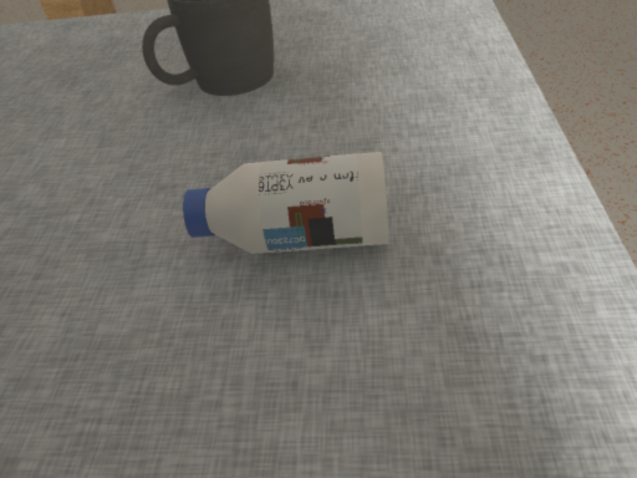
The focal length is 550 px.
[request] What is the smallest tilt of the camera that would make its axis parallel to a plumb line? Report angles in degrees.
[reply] 48°
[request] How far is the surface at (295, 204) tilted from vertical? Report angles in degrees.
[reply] 39°
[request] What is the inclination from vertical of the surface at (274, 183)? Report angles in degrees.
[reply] 67°
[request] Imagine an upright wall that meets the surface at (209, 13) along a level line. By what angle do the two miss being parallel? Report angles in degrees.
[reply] 0°
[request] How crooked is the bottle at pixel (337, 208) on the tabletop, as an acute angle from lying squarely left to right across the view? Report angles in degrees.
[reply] 0°
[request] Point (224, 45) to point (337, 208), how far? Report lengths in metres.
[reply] 0.244 m
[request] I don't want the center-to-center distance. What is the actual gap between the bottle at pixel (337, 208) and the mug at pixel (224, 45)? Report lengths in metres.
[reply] 0.179 m
